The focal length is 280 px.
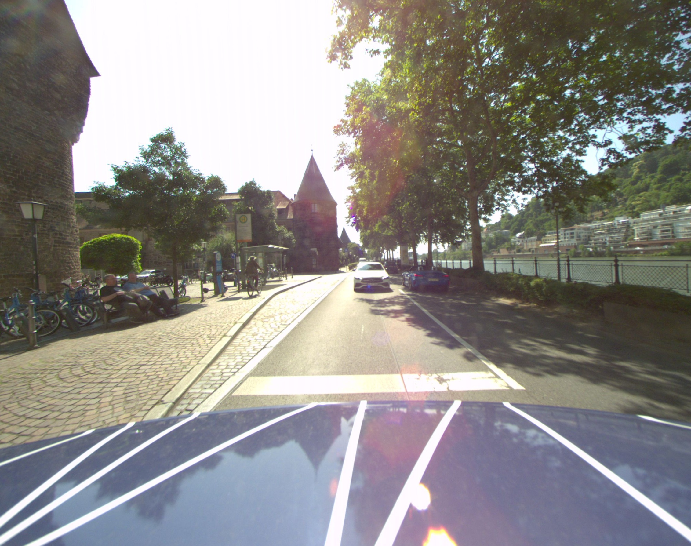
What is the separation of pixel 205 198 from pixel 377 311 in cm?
822

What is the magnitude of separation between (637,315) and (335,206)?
4553 centimetres

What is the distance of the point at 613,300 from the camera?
5.70 meters

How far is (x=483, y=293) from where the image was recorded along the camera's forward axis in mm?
12545

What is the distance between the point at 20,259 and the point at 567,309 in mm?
22161

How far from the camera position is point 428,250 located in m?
27.2

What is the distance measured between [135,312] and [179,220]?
5466mm

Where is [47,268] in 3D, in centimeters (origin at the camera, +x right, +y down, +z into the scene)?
(-1504, -27, 1520)

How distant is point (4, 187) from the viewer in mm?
13361

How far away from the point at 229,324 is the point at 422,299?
7.79m

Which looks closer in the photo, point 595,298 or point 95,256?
point 595,298

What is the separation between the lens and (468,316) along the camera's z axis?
7.95 meters

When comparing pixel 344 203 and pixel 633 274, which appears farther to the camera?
pixel 344 203

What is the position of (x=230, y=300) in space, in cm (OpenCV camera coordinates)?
(-475, 111, 1206)

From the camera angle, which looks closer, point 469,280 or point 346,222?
point 469,280

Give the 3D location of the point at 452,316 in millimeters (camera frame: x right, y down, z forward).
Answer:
(3188, 1285, 8036)

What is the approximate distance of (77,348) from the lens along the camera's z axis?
19.5 feet

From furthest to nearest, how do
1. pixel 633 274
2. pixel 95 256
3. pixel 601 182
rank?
pixel 95 256
pixel 601 182
pixel 633 274

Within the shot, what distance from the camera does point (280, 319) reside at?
809 centimetres

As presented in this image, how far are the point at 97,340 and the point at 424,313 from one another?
814 centimetres

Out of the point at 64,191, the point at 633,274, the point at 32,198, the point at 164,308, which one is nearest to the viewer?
the point at 164,308

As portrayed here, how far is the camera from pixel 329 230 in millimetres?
46169

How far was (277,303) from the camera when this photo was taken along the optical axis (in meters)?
11.4
